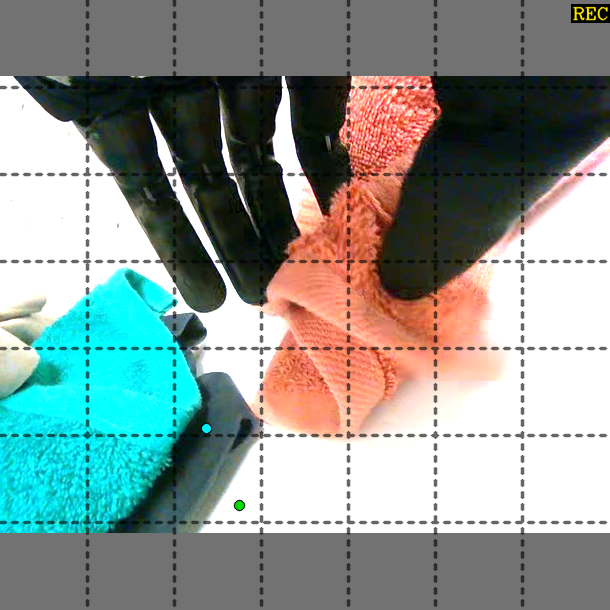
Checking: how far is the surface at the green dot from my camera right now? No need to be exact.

About 134 mm.

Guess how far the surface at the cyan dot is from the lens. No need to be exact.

Approximately 152 mm.

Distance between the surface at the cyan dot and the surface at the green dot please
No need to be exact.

It comes to 33 mm.

